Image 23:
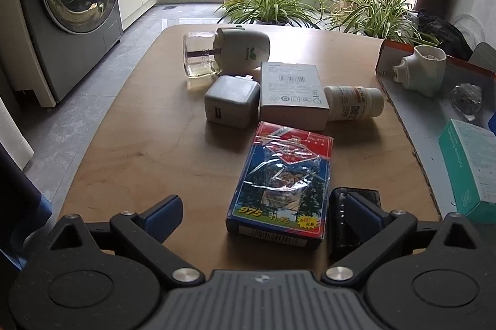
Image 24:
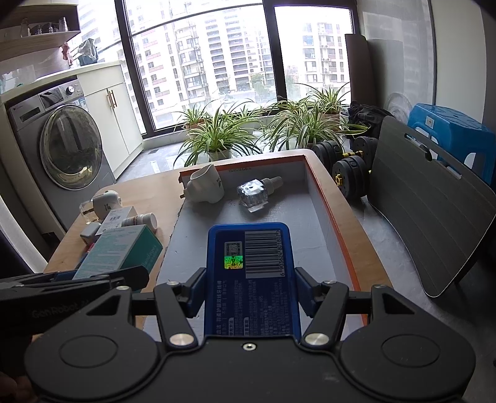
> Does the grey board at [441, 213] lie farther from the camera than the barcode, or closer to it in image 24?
farther
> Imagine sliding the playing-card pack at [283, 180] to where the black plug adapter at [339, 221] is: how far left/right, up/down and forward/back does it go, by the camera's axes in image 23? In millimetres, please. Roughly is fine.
32 millimetres to the right, 22 millimetres down, 19 millimetres back
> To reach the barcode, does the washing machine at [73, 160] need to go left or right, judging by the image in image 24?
right
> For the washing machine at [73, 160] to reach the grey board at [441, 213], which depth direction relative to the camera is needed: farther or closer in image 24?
closer
